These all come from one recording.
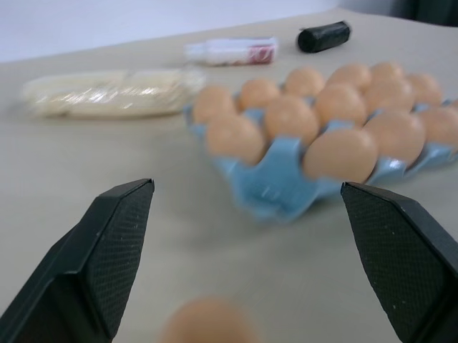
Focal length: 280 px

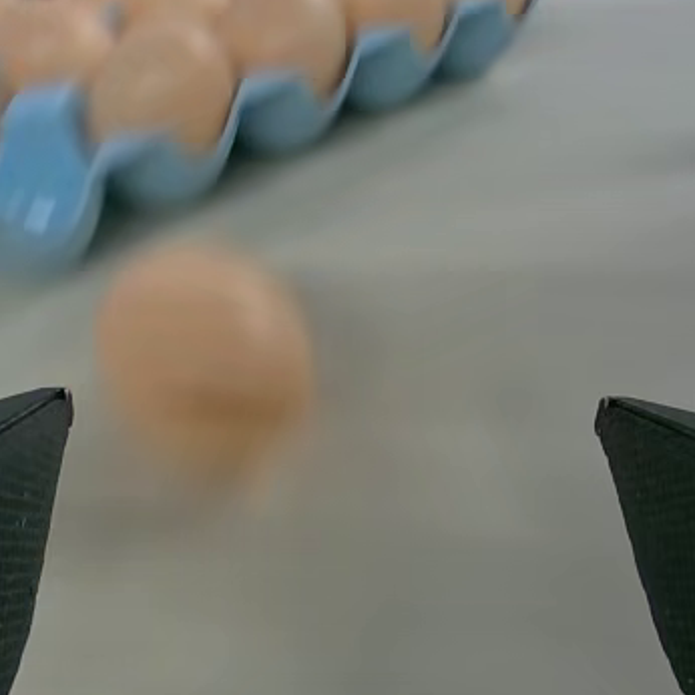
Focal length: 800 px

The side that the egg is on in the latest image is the left.
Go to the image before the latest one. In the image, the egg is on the right.
